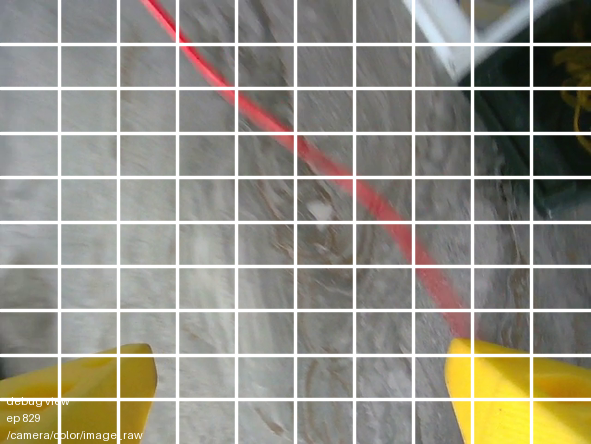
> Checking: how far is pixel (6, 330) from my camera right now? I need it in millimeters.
253
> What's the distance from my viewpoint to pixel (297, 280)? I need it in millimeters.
262
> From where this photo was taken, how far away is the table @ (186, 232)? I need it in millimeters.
270
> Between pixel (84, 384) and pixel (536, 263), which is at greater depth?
pixel (536, 263)
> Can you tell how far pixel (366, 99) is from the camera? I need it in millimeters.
296
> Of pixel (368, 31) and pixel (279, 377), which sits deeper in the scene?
pixel (368, 31)
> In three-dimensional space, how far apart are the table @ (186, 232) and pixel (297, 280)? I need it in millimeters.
91
